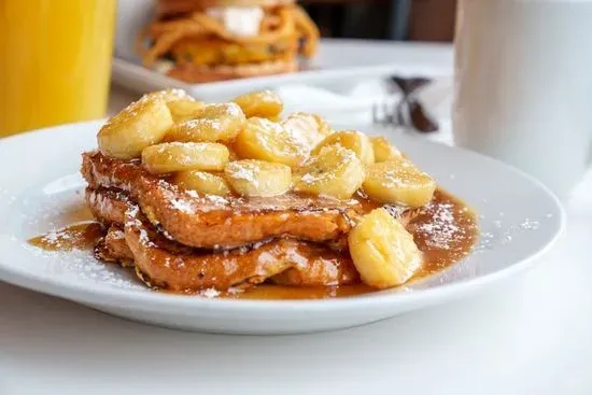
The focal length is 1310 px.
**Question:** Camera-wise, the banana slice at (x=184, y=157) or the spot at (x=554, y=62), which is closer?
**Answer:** the banana slice at (x=184, y=157)

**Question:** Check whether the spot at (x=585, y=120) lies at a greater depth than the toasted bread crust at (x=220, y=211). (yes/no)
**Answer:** yes

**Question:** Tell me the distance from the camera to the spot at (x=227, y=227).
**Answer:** 0.504 m

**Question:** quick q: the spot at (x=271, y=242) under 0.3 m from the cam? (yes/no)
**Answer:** no

